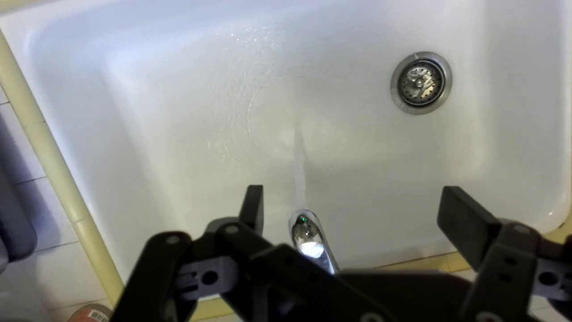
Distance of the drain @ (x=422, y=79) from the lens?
597 mm
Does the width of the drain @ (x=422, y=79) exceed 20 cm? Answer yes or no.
no
